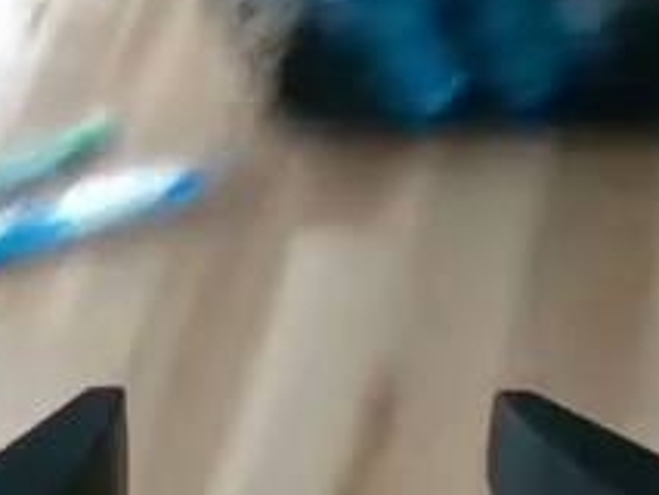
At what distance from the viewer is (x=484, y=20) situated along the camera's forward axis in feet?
1.114

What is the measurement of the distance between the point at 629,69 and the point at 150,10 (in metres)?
0.227

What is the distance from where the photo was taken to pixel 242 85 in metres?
0.435

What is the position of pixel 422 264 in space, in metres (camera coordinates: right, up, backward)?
(0.032, -0.006, -0.367)

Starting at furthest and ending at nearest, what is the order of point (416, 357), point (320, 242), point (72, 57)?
point (72, 57) → point (320, 242) → point (416, 357)

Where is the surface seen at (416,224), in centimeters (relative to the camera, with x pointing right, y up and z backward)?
(3.0, 0.8, -37.5)

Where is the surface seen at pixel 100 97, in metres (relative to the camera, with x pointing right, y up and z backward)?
(-0.107, 0.070, -0.458)

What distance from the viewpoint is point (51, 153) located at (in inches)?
17.36

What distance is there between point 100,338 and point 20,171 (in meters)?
0.100

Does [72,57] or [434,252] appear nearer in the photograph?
[434,252]

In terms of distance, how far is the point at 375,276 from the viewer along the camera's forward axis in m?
0.368

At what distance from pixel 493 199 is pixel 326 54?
3.21 inches

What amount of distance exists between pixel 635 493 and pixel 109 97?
15.99 inches

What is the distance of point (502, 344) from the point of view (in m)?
0.342

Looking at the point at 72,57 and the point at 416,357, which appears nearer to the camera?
the point at 416,357

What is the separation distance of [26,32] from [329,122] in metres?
0.195

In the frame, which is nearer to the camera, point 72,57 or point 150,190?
point 150,190

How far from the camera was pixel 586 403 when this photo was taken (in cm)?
32.4

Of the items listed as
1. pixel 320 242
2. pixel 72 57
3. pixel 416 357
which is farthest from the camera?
pixel 72 57

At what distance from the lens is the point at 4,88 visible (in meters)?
0.482

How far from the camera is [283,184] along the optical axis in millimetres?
402

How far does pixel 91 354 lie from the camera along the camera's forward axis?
0.387 metres

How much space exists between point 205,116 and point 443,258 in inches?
5.19
